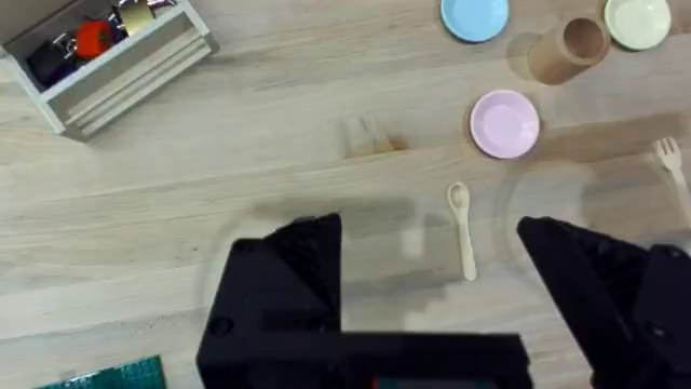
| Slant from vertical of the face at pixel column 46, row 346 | 90° |
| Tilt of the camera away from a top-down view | 6° |
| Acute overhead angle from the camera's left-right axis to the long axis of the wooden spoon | 86° |
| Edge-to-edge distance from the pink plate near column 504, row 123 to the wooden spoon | 4.3 centimeters |
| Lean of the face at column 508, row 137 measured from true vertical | 86° |
